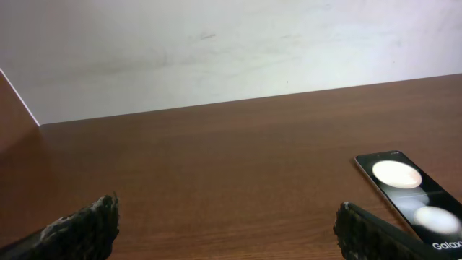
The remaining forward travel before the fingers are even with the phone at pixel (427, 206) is 13.8 cm.
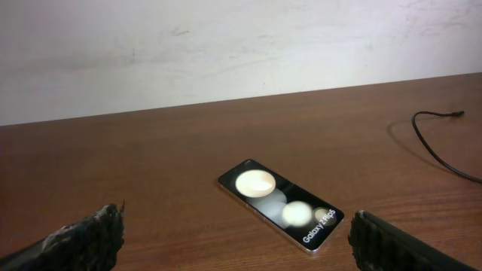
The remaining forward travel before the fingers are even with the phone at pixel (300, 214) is 15.5 cm.
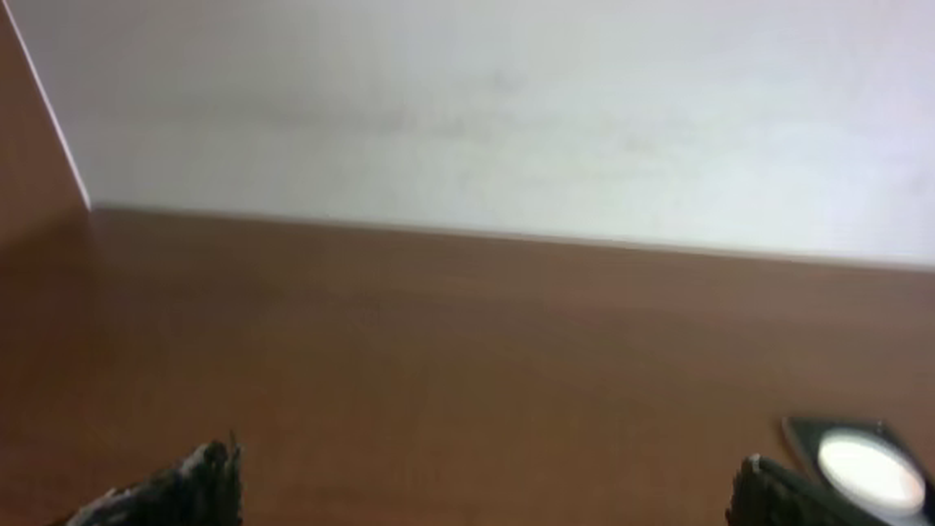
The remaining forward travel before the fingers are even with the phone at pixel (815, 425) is 22.1 cm.
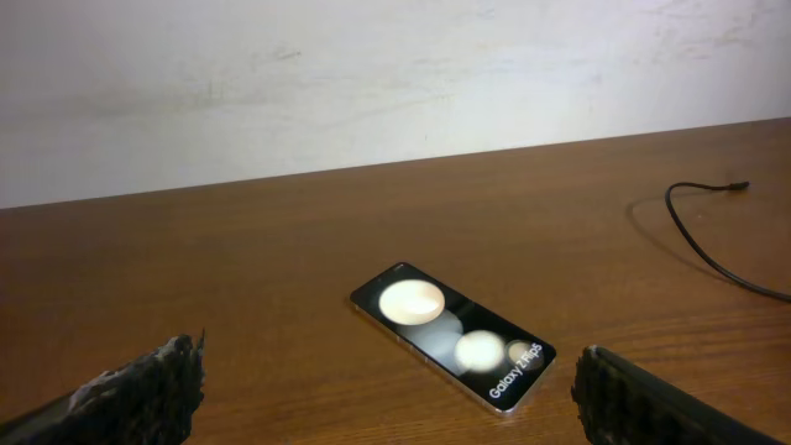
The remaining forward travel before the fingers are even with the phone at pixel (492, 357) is 15.0 cm.
